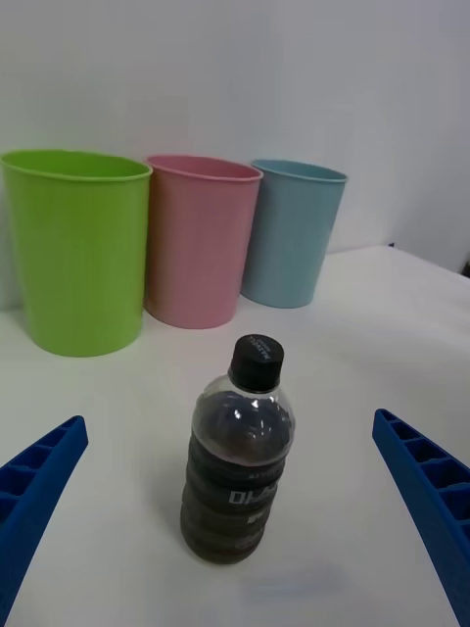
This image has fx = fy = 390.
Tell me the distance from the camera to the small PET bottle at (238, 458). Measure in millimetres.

The small PET bottle at (238, 458) sits about 230 millimeters away.

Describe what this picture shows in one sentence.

A dark bottle with a black cap stands on a white surface between two blue gripper fingers, with green, pink and light blue bins in a row behind it.

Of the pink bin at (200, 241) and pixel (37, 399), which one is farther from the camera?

The pink bin at (200, 241).

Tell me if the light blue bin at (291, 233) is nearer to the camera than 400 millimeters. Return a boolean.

false

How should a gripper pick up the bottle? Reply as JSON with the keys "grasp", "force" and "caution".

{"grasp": "close the fingers on opposite sides of the body", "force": "gentle but firm", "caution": "keep it upright and avoid crushing the plastic"}

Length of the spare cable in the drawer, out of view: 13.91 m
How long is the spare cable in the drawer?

13.91 m

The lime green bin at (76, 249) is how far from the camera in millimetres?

Approximately 415 millimeters.

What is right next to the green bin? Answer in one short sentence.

The pink bin is right next to the green bin.

